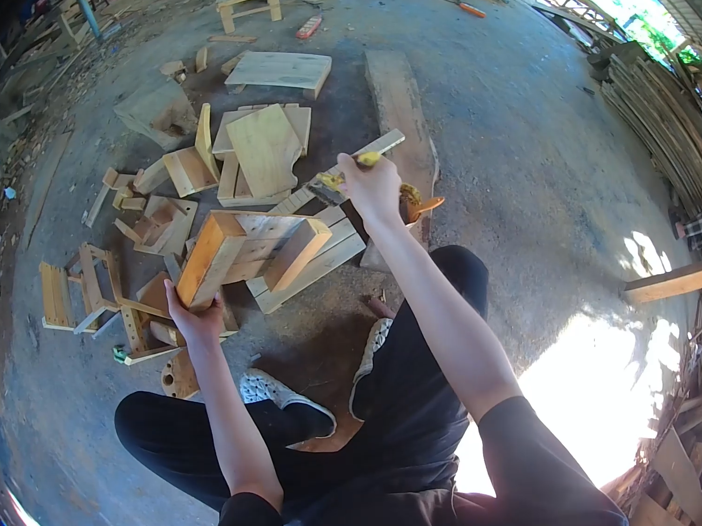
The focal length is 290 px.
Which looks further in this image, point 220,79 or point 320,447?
point 220,79

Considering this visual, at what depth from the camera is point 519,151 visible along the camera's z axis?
0.990m

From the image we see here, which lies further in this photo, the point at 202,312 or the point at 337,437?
the point at 337,437

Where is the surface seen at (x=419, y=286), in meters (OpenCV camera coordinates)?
(0.083, 0.029, 0.341)

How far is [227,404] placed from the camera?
1.287ft

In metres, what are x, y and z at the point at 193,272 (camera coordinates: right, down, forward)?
(-0.263, 0.013, 0.427)

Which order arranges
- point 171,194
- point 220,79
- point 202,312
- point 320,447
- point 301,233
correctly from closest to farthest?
point 202,312, point 301,233, point 320,447, point 171,194, point 220,79

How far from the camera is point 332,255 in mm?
761

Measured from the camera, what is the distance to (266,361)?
2.472 feet

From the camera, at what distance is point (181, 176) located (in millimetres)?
765

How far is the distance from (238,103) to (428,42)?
0.995 metres

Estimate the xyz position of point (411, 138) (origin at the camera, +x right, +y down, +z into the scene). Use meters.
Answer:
(0.192, -0.408, 0.856)

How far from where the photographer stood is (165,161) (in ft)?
2.540

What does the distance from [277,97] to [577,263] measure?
4.490 ft

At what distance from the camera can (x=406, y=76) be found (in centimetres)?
93.2

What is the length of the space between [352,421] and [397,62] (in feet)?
4.239

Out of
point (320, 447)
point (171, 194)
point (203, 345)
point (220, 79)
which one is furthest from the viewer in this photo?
point (220, 79)

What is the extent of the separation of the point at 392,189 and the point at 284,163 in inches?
20.76

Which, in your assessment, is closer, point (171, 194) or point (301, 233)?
point (301, 233)

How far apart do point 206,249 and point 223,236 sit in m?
0.045

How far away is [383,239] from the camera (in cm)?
34.8

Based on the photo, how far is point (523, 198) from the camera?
0.943 metres

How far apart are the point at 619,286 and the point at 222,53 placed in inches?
87.83
